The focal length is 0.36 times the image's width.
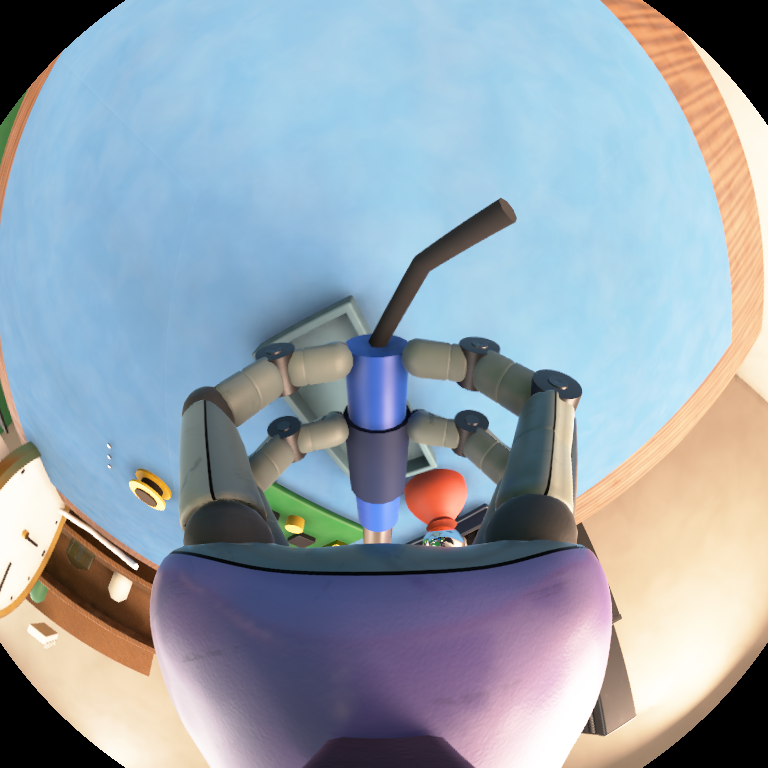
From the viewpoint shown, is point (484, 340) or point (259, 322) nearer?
point (484, 340)

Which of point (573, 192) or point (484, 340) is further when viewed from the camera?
point (573, 192)

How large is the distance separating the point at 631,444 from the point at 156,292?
21.74 inches

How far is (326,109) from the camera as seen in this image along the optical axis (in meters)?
0.106

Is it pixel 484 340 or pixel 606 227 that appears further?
pixel 606 227

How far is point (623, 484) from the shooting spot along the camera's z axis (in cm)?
33.9

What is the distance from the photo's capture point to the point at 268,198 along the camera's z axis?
0.447 ft

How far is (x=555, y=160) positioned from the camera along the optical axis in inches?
4.67

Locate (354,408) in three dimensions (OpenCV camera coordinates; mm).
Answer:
(-13, 11, 122)

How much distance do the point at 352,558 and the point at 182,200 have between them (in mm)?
223

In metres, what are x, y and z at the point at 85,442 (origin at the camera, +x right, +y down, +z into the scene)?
(-0.488, 0.096, 0.259)

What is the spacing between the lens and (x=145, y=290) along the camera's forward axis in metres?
0.158

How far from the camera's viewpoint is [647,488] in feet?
4.122

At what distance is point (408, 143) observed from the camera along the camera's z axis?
12.1 centimetres

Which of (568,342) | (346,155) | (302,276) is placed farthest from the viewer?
(568,342)

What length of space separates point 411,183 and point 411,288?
0.094m

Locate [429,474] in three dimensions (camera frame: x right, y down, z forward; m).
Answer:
(0.044, 0.088, 0.260)

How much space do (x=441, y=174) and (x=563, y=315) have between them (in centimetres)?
13.6

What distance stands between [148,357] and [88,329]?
0.100 metres

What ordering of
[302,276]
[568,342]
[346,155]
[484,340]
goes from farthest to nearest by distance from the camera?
[568,342] → [302,276] → [346,155] → [484,340]

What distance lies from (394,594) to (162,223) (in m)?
0.240

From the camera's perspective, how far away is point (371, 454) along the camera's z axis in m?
0.127

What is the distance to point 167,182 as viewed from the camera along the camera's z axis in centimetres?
11.7
